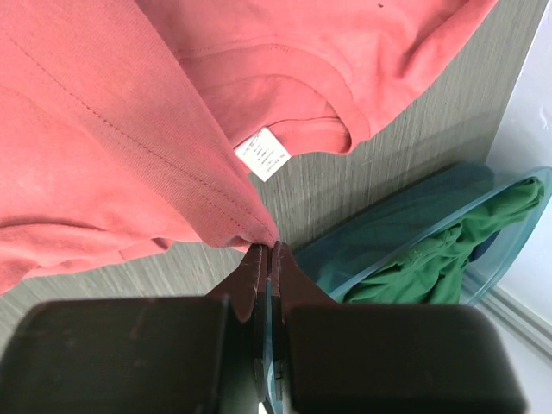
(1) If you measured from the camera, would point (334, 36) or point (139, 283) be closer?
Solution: Point (334, 36).
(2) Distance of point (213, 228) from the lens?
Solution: It's roughly 0.145 m from the lens.
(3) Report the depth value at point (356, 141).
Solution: 0.256 m from the camera.
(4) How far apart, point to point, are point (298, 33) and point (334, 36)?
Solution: 0.026 m
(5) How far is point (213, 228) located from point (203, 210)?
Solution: It comes to 0.009 m.
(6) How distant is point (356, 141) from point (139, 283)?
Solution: Close to 0.191 m.
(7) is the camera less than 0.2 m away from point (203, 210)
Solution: yes
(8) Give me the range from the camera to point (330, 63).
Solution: The depth is 0.216 m.
